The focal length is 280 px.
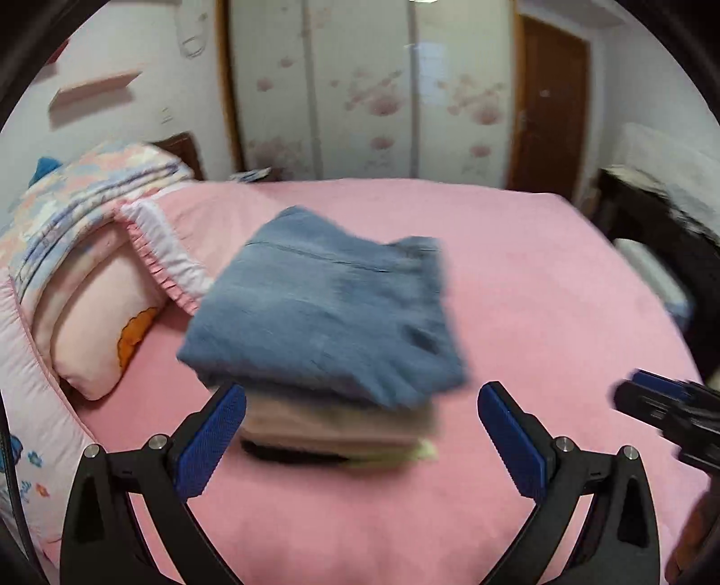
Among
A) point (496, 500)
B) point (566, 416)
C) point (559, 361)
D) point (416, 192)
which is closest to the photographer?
point (496, 500)

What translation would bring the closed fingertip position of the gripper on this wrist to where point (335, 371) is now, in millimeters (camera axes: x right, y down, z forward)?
(-20, 21, 97)

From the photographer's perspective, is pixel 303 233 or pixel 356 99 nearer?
pixel 303 233

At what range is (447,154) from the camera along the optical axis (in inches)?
63.70

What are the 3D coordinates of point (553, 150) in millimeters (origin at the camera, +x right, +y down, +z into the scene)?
(1814, -1439, 1817)

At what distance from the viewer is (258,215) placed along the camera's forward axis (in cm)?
81.6

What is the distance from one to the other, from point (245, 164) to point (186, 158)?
30.86 inches

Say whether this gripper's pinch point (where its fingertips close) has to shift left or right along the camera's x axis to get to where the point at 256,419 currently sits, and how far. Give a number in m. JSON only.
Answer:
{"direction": "left", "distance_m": 0.116}

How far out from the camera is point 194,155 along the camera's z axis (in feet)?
3.969

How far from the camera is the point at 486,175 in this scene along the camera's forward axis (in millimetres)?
1652

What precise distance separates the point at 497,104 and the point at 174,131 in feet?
6.623

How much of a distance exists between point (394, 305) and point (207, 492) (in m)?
0.384

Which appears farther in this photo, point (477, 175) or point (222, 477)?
point (477, 175)

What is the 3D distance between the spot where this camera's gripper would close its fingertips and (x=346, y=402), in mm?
157

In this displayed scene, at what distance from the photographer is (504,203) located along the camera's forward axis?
1.072 metres

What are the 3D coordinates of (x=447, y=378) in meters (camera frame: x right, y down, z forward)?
(0.078, 0.065, 0.234)

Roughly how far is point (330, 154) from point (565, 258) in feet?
5.406

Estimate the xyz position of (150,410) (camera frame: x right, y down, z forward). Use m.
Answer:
(-0.401, 0.203, 0.395)

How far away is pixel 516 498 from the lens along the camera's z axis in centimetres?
26.5

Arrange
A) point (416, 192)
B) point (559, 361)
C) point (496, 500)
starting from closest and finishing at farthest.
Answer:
point (496, 500), point (559, 361), point (416, 192)

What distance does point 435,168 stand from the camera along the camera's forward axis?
1699 millimetres

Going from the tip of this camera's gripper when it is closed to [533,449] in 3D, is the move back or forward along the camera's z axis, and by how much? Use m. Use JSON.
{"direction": "back", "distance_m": 0.070}

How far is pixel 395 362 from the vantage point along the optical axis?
0.805 ft

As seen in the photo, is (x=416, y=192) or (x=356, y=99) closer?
(x=416, y=192)

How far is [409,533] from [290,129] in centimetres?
217.0

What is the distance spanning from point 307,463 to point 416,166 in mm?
1868

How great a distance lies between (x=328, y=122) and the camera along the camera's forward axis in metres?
1.610
